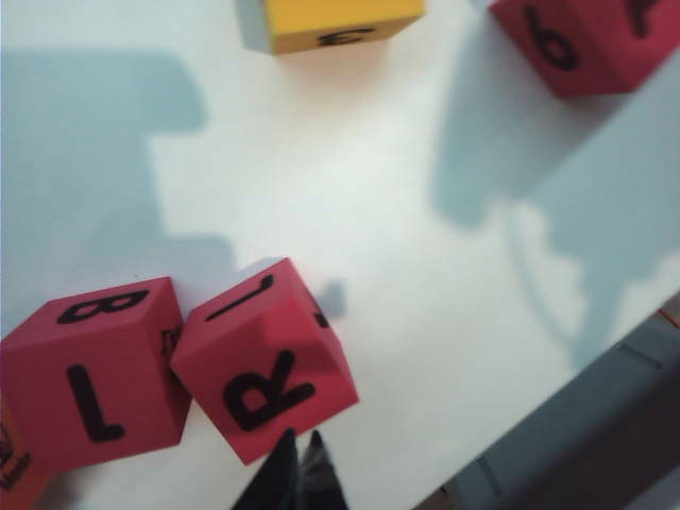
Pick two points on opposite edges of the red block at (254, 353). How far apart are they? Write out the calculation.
Real size ≈ 6.7 cm
Edge pixels: (221, 295), (300, 432)
Size in pixels = √((300 - 221)² + (432 - 295)²) = 158 px
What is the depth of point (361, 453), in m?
0.254
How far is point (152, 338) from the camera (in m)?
0.175
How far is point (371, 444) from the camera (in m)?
0.254
